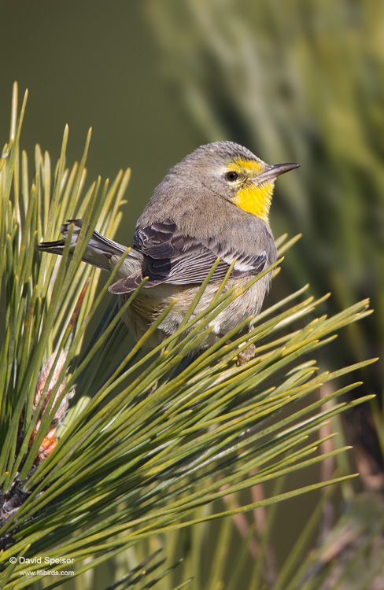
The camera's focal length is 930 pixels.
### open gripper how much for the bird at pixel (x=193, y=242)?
about 45 mm

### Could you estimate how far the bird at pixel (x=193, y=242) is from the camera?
about 258 mm

